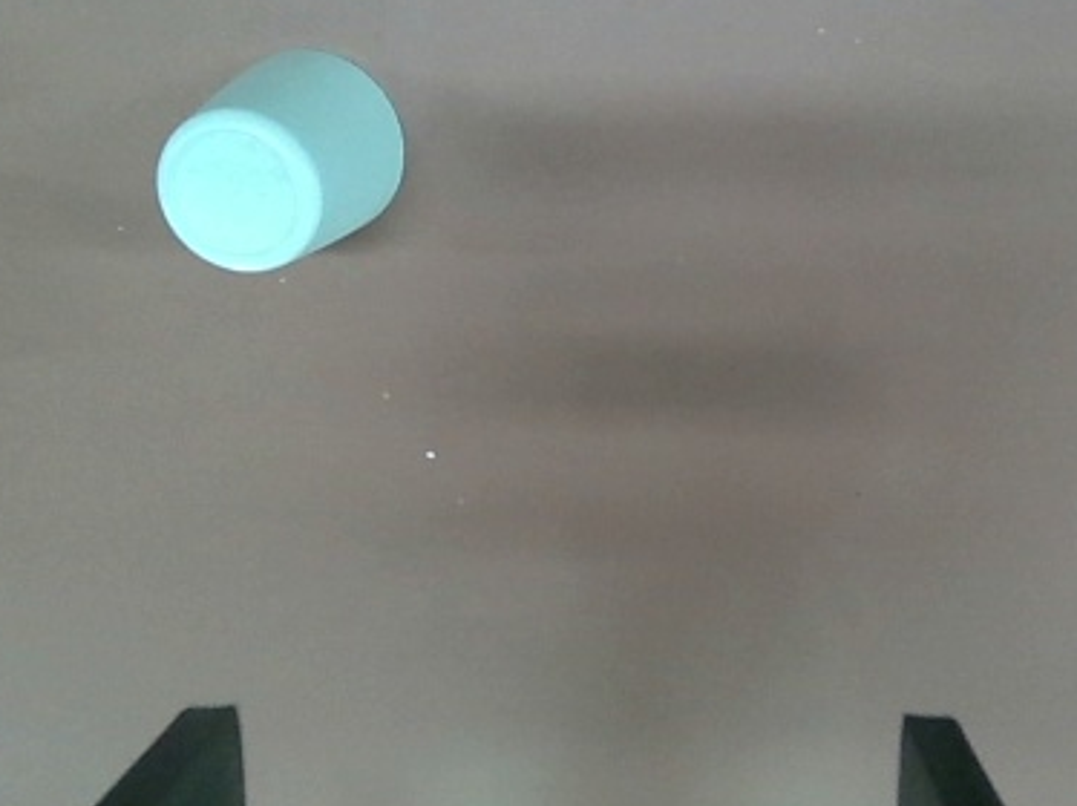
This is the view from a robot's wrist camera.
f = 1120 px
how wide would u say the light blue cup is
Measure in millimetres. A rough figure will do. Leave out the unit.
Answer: 68
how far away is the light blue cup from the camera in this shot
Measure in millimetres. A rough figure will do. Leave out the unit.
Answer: 367
